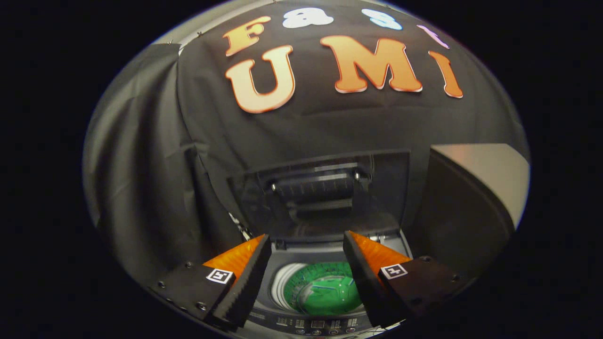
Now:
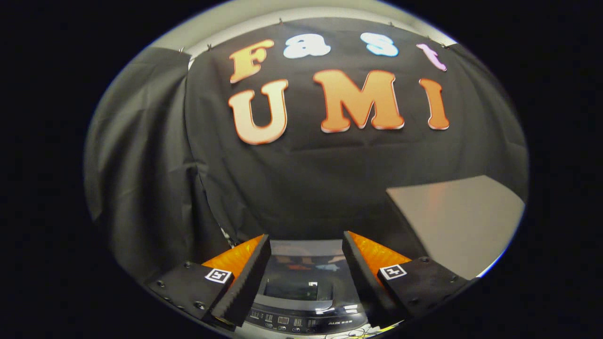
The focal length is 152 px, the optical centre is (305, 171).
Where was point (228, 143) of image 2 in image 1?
[228, 118]
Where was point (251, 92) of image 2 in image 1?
[251, 61]
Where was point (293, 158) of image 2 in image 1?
[306, 124]
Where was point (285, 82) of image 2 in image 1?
[289, 47]
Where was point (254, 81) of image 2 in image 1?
[253, 51]
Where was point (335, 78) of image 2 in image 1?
[344, 42]
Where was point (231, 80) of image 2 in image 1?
[226, 54]
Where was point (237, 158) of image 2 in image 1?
[240, 132]
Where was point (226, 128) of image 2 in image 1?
[225, 102]
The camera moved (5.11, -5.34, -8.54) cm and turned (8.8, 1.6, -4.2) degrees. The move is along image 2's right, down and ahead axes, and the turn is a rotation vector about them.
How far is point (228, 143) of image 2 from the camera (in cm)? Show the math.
In image 1: (228, 118)
Lens distortion: too large to triangulate
Depth ≈ 70.7 cm
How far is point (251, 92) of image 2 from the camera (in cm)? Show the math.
In image 1: (251, 61)
Lens distortion: too large to triangulate
Depth ≈ 62.1 cm
